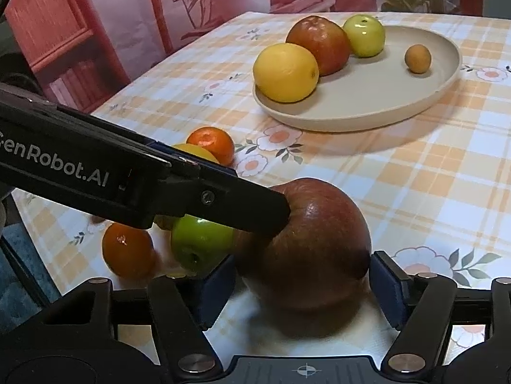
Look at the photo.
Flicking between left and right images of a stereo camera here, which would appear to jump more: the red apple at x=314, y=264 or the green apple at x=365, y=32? The red apple.
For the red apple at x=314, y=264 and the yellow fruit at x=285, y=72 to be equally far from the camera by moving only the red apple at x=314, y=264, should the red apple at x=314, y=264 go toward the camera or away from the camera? Away from the camera.
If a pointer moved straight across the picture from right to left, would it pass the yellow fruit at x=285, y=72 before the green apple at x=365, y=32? No.
